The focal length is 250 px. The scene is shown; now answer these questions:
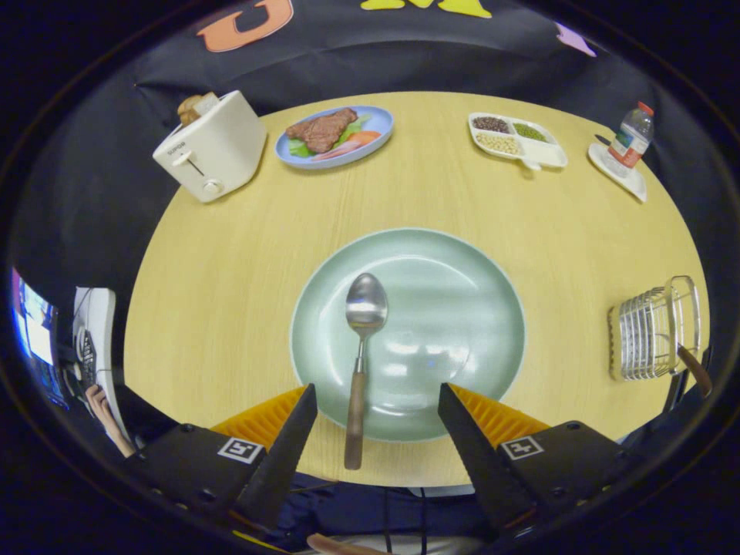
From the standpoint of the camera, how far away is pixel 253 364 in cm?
23.3

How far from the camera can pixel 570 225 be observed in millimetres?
236

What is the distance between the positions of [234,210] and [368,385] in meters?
0.342

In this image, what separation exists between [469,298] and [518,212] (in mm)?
151

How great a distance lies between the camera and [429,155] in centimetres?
32.2

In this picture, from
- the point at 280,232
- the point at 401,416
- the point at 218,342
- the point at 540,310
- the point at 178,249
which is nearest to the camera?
the point at 401,416

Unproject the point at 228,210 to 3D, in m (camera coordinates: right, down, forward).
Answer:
(-0.228, -0.123, 0.338)

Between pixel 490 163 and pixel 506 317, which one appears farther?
pixel 490 163

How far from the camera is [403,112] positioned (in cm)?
39.5

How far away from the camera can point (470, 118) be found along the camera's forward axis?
0.329m

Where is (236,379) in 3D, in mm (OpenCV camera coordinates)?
(-154, 131, 228)

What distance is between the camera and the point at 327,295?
9.35 inches

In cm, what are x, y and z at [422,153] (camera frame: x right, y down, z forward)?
(7.6, -21.6, 32.6)

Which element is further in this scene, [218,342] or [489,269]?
[218,342]

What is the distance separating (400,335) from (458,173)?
0.835 ft

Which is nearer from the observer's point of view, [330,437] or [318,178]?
[330,437]

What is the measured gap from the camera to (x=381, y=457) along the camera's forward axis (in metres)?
0.176

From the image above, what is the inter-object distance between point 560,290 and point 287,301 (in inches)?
11.63

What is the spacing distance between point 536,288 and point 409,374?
0.163 metres

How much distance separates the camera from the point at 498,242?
24.5cm

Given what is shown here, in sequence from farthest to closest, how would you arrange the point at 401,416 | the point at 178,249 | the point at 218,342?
the point at 178,249 > the point at 218,342 > the point at 401,416

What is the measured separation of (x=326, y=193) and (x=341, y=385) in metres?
0.269

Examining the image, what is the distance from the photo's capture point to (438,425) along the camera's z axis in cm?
16.5
